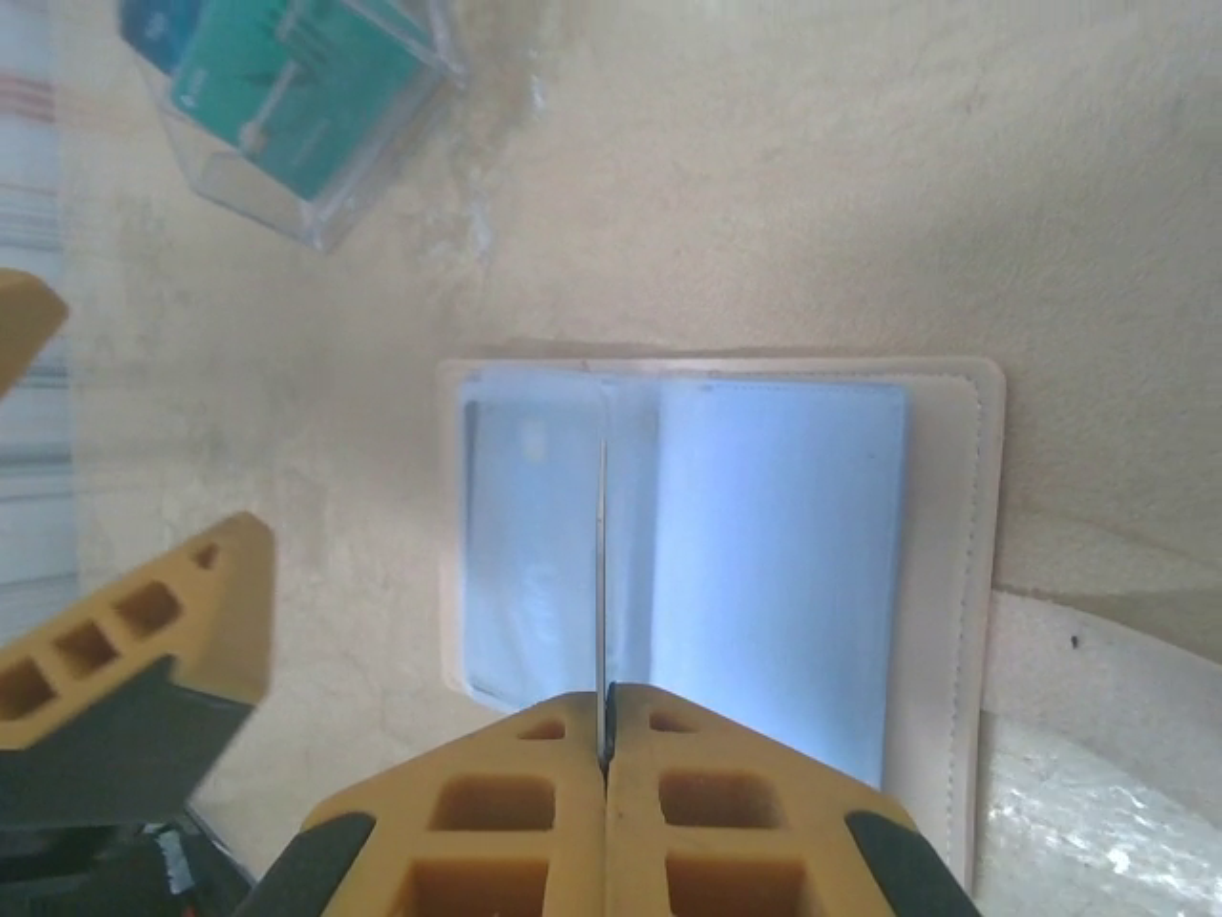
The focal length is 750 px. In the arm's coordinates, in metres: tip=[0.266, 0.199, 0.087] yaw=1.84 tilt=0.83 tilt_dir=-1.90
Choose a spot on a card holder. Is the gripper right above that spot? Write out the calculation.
Card holder: pixel (946, 574)
Spot straight below the gripper: (864, 617)
Gap right in the image ≈ 0.014 m
Gap up in the image ≈ 0.010 m
Image right, in the arm's axes = (cos(yaw), sin(yaw)) = (cos(1.84), sin(1.84)) = (-0.266, 0.964)
Image up, in the arm's axes = (-sin(yaw), cos(yaw)) = (-0.964, -0.266)
Move = gap right * image right + gap up * image up = 0.014 * (-0.266, 0.964) + 0.010 * (-0.964, -0.266) = (-0.013, 0.011) m
New position = tip + move = (0.266, 0.199) + (-0.013, 0.011) = (0.253, 0.210) m
Distance to move = sqrt((-0.013)^2 + 0.011^2) = 0.017 m
Lined up (within 0.02 m)? 0.017 < 0.02, so yes
